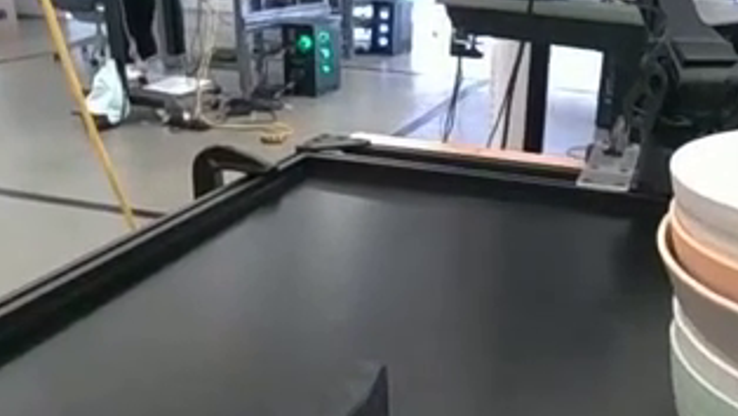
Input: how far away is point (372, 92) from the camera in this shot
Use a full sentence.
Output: The range from the camera to point (372, 92) is 506.8 centimetres.
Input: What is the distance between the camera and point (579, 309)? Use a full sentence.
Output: As far as I can tell, point (579, 309) is 50.7 centimetres from the camera.
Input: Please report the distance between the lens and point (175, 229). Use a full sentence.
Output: The camera sees point (175, 229) at a depth of 62.6 centimetres.
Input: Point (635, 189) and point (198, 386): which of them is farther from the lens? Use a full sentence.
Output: Between point (635, 189) and point (198, 386), the one lying at greater depth is point (635, 189).
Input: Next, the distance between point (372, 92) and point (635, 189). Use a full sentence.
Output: Point (372, 92) and point (635, 189) are 443.4 centimetres apart.
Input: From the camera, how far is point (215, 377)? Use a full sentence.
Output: Seen from the camera, point (215, 377) lies at a depth of 44.3 centimetres.
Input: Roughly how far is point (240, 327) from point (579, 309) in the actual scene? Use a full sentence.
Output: Going straight from point (240, 327) to point (579, 309) covers 22.4 centimetres.
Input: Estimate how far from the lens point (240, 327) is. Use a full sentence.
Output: The camera is separated from point (240, 327) by 49.7 centimetres.
